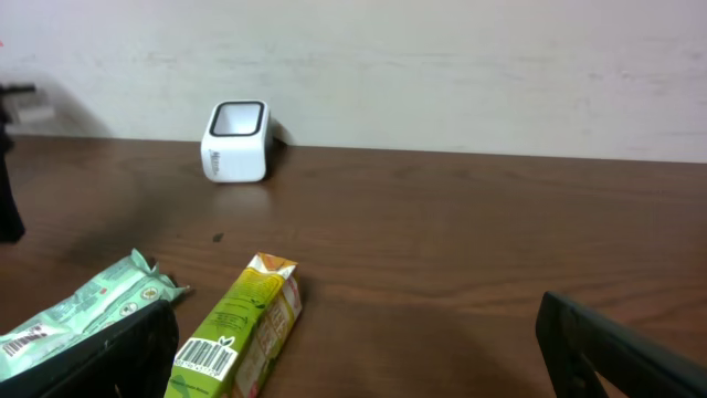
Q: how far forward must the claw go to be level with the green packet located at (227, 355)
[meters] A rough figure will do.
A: 0.08
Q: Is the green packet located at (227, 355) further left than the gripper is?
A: Yes.
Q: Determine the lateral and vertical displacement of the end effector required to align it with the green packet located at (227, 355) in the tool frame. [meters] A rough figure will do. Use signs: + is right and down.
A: -0.07, 0.10
